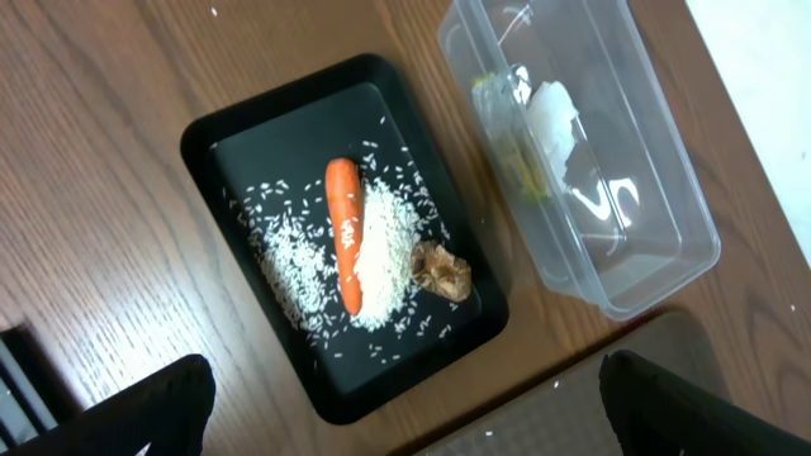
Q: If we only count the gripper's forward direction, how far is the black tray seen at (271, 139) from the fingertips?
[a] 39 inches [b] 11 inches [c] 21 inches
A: b
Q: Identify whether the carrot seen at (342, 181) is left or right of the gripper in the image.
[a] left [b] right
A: a
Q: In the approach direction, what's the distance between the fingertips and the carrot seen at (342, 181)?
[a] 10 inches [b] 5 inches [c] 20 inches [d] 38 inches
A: a
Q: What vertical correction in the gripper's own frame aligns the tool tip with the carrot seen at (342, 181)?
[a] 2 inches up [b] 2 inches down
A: b
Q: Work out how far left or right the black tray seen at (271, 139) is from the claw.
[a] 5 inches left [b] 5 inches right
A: a
